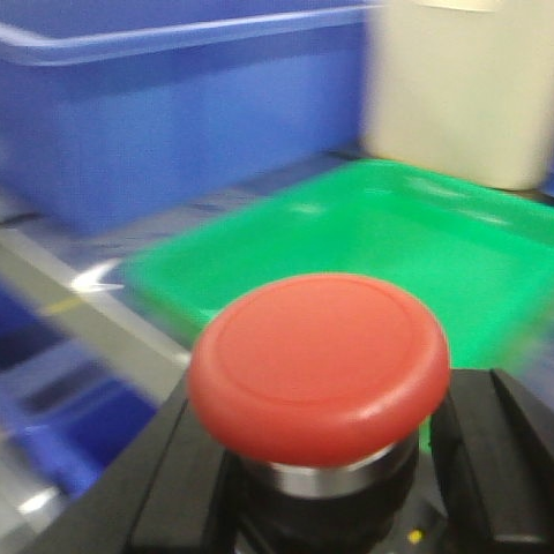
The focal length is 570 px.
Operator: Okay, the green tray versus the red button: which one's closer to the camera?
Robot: The red button
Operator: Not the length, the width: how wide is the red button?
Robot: 3.9 centimetres
